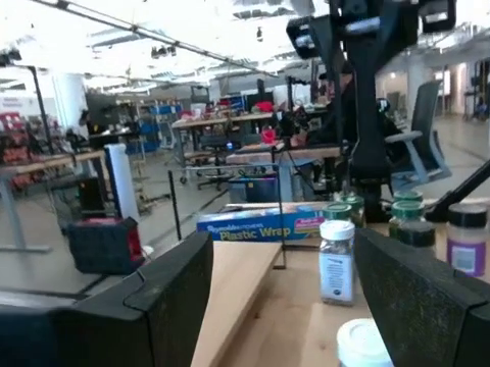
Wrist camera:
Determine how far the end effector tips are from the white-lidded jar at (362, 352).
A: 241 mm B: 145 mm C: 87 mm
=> B
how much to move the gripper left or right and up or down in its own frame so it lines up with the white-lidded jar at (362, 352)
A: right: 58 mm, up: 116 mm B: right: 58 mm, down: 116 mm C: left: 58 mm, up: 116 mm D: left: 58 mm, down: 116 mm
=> B
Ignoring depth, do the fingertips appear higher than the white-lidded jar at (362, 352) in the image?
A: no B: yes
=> B
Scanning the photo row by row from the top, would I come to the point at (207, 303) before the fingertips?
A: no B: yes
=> A
